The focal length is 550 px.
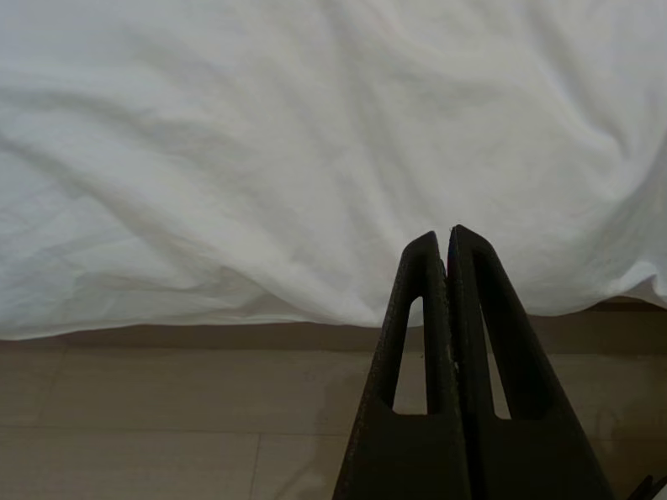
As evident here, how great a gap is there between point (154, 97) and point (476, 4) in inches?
8.13

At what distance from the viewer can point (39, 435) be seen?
2.741 feet

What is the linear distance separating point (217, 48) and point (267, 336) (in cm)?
57.8

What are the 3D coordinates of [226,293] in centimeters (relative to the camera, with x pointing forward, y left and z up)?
(40.2, 7.4, -3.2)

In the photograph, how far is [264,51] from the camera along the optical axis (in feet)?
1.16

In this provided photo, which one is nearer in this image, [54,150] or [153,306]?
[54,150]

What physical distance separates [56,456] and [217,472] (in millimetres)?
237

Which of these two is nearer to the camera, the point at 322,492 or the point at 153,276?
the point at 153,276

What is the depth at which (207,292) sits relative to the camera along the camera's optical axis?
1.324 ft

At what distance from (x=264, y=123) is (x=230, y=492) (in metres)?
0.57

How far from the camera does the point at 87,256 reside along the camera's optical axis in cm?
39.7

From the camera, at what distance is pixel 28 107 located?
37.2 centimetres

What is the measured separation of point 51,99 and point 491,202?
0.28 meters

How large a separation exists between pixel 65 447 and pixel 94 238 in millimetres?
564

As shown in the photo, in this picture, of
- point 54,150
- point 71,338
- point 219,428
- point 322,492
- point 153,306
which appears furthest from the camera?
point 71,338

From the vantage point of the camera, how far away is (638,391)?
0.74 metres

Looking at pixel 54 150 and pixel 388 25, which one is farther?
pixel 54 150

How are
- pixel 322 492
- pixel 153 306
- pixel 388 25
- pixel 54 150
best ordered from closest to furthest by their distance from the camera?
pixel 388 25 → pixel 54 150 → pixel 153 306 → pixel 322 492

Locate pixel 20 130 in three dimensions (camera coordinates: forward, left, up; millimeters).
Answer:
(376, 197, 75)

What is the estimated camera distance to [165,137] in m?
0.36

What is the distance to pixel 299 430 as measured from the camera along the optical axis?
780mm

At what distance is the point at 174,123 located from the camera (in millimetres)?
361

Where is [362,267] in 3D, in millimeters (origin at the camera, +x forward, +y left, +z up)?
(370, -20, -12)
